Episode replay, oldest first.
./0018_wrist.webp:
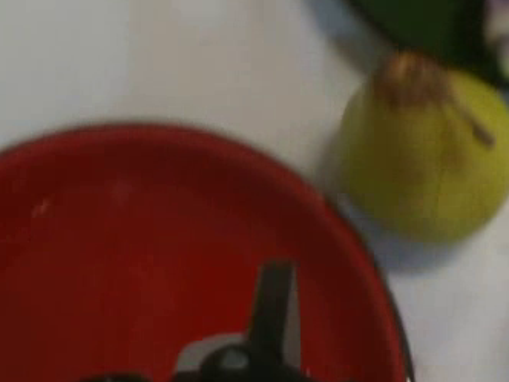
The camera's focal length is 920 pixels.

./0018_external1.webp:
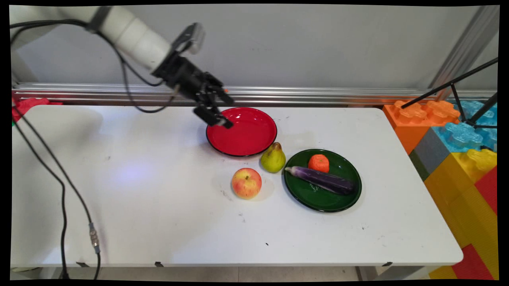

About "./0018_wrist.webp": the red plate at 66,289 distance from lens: 0.418 metres
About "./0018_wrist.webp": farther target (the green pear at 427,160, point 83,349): Point 83,349
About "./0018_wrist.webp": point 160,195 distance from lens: 0.423 metres
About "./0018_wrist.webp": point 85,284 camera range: 0.417 metres
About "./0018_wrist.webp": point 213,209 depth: 0.417 metres
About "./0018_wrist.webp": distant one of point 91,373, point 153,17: Point 153,17
